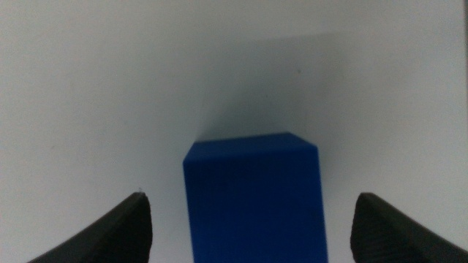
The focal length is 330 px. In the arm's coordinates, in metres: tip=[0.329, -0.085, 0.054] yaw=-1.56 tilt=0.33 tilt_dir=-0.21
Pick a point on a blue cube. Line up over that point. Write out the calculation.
Blue cube: at (252, 196)
Where the gripper would land: (249, 222)
Gap right in the image ≈ 0.000 m
Gap up in the image ≈ 0.010 m
Image right, in the arm's axes = (cos(yaw), sin(yaw)) = (cos(-1.56), sin(-1.56)) = (0.011, -1.000)
Image up, in the arm's axes = (-sin(yaw), cos(yaw)) = (1.000, 0.011)
Move = gap right × image right + gap up × image up = 0.000 × (0.011, -1.000) + 0.010 × (1.000, 0.011) = (0.010, 0.000) m
Target = tip + move = (0.329, -0.085) + (0.010, 0.000) = (0.339, -0.085) m
Length of the move = √(0.010² + 0.000²) = 0.010 m
Lined up to begin with (within 0.02 m)? 0.010 < 0.02, so yes
